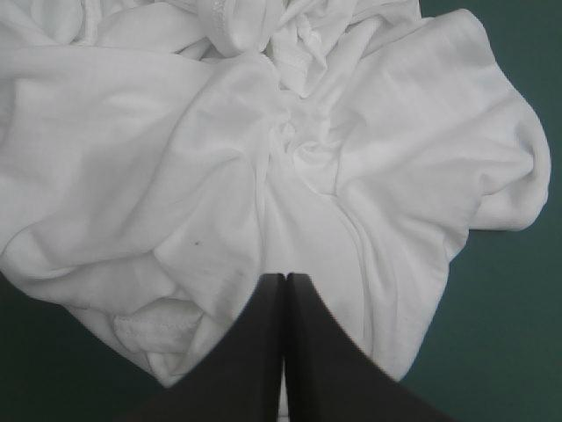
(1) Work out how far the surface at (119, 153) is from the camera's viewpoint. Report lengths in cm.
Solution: It's roughly 22.5 cm from the lens.
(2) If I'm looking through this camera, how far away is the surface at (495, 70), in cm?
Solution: The surface at (495, 70) sits about 25.2 cm away.
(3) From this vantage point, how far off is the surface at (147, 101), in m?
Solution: It's 0.233 m away.
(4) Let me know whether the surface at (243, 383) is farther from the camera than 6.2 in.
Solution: no
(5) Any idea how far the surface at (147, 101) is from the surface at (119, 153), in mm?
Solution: Around 32 mm, point to point.
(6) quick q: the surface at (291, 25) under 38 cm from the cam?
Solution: yes
